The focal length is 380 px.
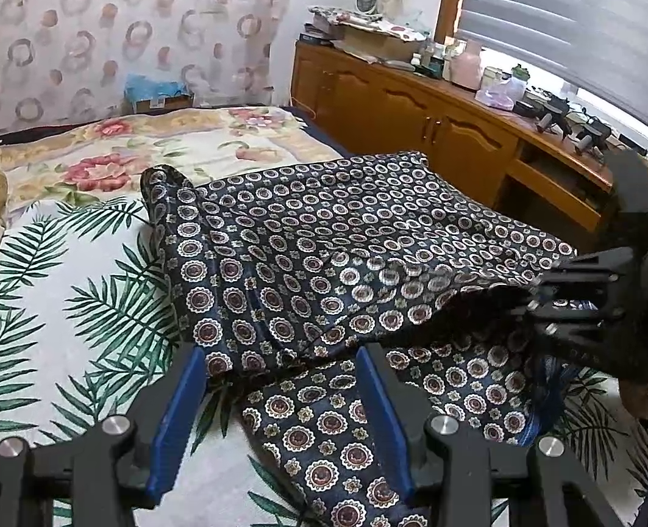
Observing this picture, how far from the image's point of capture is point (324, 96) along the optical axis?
1.960 m

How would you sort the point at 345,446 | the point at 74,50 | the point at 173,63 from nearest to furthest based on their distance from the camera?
1. the point at 345,446
2. the point at 74,50
3. the point at 173,63

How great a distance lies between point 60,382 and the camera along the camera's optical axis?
0.178 metres

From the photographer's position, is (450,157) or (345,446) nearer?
(345,446)

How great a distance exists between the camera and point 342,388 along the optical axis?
215 mm

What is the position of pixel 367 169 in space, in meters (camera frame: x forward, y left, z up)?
(0.450, -0.055, 0.115)

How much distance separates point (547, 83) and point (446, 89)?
1.735 feet

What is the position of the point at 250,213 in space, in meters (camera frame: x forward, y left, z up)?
(0.348, 0.069, 0.048)

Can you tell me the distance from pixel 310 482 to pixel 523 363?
0.539 ft

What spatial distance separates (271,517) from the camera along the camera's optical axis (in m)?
0.162

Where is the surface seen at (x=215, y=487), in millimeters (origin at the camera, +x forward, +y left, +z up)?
(169, 55, -120)

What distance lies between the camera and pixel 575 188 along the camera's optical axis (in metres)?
1.077

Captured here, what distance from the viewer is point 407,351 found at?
242 mm

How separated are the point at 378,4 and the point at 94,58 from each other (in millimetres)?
1587

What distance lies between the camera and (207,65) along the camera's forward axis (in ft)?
5.767

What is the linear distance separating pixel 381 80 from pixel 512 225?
142.6 centimetres

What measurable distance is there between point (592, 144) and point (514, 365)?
1302 mm

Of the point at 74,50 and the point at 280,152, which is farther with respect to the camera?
the point at 74,50

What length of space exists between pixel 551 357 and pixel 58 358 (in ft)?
1.060

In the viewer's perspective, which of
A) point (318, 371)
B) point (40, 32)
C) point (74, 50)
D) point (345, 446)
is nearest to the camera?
point (345, 446)

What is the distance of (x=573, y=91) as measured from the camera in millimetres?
1283

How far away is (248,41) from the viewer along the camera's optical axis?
5.880 ft
